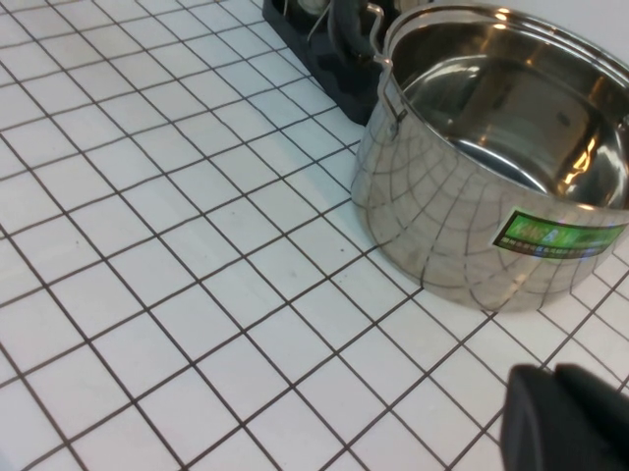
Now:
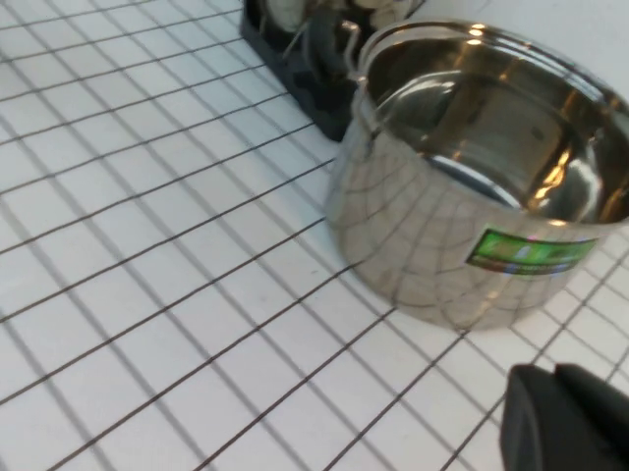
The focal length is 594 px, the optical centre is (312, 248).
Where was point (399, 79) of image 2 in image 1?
[424, 63]
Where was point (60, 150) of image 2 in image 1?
[91, 127]
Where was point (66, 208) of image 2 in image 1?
[99, 183]
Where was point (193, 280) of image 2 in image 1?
[225, 254]
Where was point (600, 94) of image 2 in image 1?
[627, 80]
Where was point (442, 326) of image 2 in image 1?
[470, 307]
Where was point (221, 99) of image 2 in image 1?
[246, 81]
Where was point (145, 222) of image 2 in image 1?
[176, 198]
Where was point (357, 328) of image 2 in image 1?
[385, 306]
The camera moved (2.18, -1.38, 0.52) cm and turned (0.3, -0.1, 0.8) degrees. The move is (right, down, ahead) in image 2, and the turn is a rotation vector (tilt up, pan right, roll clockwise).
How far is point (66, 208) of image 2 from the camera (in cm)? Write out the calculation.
Match in image 1: (99, 183)
Lens distortion: small
Corrected for the turn = (99, 183) rotated by (-0.3, 0.1, -0.8) degrees = (99, 189)
Disparity in x = 99 − 66 = 33 px
Pixels from centre = 99 − 312 = -213 px
Depth = (focal length × move right − pixels from centre × move ahead) ÷ disparity = (594 × 2.18 − (-213) × 0.52) ÷ 33 = (1294.92 − (-110.76)) ÷ 33 = 1405.68 ÷ 33 = 42.6 cm
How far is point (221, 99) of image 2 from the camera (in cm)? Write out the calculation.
Match in image 1: (246, 81)
Lens distortion: small
Corrected for the turn = (246, 81) rotated by (-0.3, 0.1, -0.8) degrees = (245, 85)
Disparity in x = 245 − 221 = 24 px
Pixels from centre = 245 − 312 = -67 px
Depth = (focal length × move right − pixels from centre × move ahead) ÷ disparity = (594 × 2.18 − (-67) × 0.52) ÷ 24 = (1294.92 − (-34.84)) ÷ 24 = 1329.76 ÷ 24 = 55.4 cm
